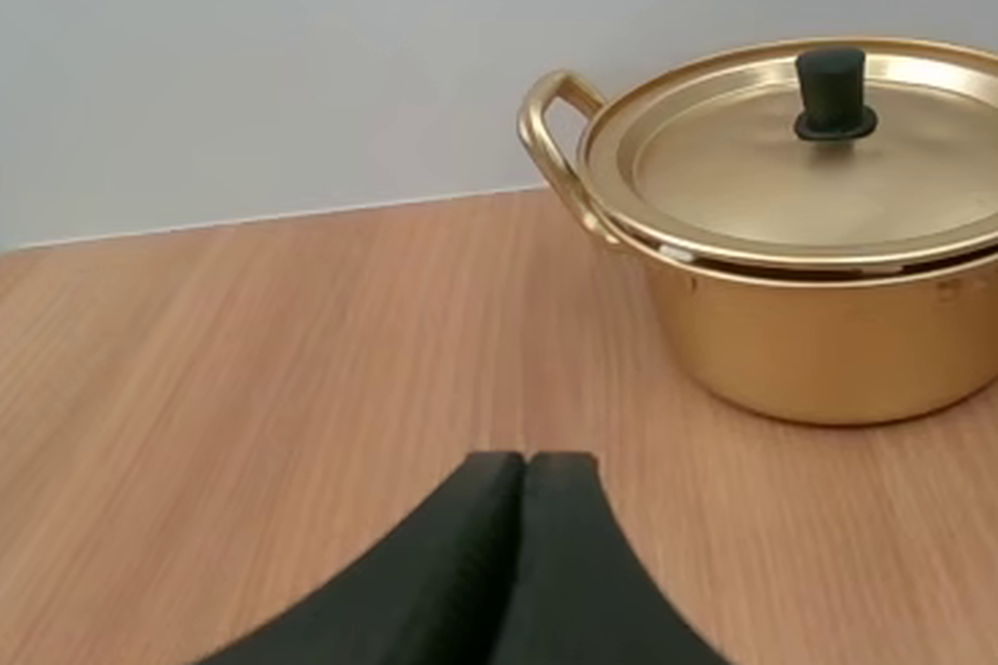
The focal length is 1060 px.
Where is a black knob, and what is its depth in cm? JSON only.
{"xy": [831, 74], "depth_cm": 32.7}
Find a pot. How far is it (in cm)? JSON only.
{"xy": [845, 220], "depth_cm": 30.1}
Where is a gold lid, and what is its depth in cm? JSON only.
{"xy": [723, 166], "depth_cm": 33.8}
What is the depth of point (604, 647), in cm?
7.4
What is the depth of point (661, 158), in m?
0.355
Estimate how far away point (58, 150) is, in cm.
48.5
